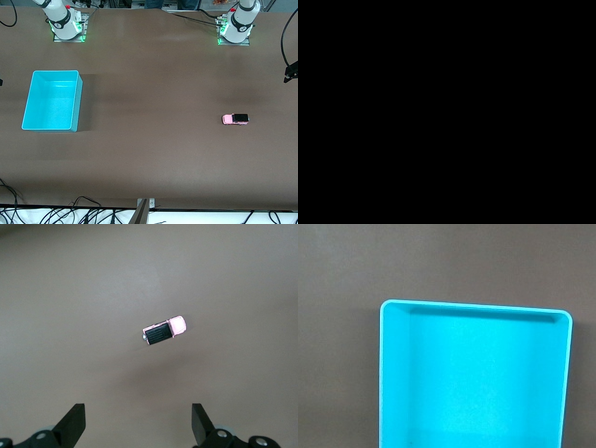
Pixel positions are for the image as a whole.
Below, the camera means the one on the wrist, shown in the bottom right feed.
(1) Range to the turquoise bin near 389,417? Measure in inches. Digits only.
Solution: 20.5
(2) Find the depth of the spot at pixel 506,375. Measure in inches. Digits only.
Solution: 22.1
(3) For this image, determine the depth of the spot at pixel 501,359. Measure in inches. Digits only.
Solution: 22.1
